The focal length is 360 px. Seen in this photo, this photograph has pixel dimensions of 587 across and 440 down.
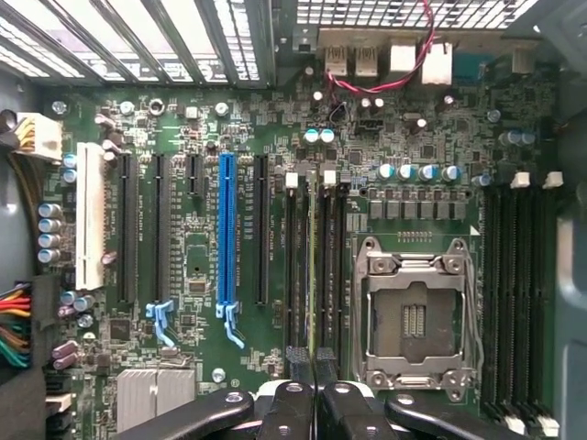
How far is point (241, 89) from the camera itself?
0.740 ft

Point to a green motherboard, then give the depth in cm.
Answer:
(184,303), 22.5 cm

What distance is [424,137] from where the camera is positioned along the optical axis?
22.7 cm

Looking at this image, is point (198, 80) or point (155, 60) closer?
point (155, 60)

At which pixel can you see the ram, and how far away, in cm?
[314,266], 22.2 cm

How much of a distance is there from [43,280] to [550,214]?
12.22 inches

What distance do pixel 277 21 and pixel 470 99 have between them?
0.433 feet

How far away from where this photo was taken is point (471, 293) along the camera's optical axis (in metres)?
0.223

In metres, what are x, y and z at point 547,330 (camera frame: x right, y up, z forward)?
(0.163, -0.068, 0.228)

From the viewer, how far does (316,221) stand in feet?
0.731

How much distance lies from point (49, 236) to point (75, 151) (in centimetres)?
5.4

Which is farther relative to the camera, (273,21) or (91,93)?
(91,93)

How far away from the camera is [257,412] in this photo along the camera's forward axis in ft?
0.298

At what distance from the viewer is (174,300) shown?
8.85 inches

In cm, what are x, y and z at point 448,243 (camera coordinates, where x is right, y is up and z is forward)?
(9.8, -1.2, 22.7)

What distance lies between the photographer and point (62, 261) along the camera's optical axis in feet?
0.729

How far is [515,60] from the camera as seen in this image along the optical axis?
0.668ft

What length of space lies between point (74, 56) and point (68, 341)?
6.55 inches

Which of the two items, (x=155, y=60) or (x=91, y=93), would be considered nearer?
(x=155, y=60)

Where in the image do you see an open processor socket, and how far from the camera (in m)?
(413, 316), 0.225 m
